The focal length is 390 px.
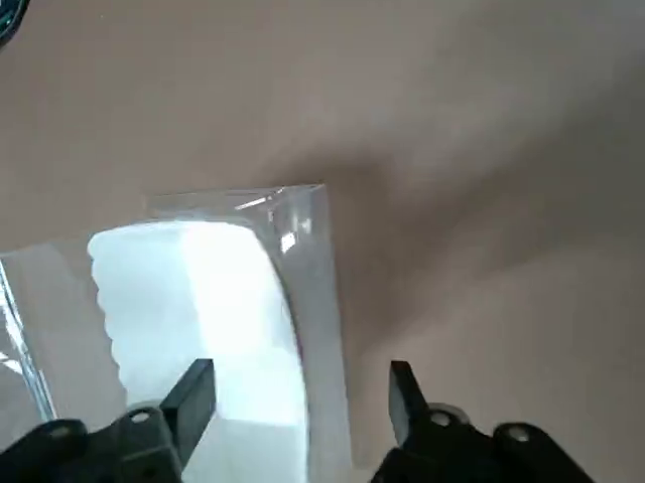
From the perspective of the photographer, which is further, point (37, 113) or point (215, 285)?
point (37, 113)

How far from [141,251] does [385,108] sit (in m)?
0.157

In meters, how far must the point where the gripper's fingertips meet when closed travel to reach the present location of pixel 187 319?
0.068

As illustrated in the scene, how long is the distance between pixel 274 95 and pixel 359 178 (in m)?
0.077

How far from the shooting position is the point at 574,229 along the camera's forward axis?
0.218 m

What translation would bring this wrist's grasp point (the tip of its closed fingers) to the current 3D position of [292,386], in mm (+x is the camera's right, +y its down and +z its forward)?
(-5, 10, 13)

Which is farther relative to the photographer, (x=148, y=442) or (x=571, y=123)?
(x=571, y=123)

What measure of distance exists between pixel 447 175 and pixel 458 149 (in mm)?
16

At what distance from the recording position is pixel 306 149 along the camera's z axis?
255 mm

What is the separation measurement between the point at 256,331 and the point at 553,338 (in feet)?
0.601

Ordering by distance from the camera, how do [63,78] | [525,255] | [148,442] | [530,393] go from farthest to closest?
1. [63,78]
2. [530,393]
3. [525,255]
4. [148,442]

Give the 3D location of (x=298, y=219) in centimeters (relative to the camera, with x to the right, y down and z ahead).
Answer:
(-1.7, -1.8, 26.0)

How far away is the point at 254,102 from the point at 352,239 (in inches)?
4.41

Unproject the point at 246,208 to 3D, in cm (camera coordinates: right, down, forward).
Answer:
(-5.2, -2.6, 26.4)

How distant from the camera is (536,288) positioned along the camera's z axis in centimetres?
23.3

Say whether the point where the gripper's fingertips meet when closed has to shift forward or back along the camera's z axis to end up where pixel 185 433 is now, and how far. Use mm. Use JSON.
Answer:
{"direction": "back", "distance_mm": 40}

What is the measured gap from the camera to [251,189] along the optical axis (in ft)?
0.895

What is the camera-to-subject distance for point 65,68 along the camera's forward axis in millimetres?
298

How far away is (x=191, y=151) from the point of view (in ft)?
0.928

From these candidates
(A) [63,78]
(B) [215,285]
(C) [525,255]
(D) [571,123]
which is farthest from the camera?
(A) [63,78]

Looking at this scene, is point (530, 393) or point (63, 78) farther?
point (63, 78)

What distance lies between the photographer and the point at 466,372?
26.2 cm

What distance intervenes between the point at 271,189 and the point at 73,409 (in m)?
0.299

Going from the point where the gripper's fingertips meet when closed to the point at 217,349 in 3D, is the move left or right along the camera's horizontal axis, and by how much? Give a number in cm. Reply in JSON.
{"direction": "left", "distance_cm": 4.3}

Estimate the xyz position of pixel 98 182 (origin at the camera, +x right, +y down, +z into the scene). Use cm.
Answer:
(-18.3, -5.2, 31.5)

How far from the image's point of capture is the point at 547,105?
20.6cm

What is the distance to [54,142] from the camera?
319mm
